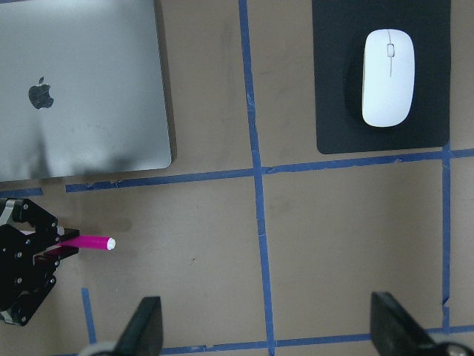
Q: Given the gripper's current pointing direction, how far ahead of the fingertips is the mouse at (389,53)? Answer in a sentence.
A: Measured along the approach axis, the fingertips are short of the mouse at (389,53) by 25.4 centimeters.
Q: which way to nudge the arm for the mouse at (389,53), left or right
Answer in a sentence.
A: With the gripper as reference, the mouse at (389,53) sits to the right.
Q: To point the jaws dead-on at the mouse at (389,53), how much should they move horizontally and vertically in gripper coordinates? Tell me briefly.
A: Move 15.9 centimeters right and 17.3 centimeters up.
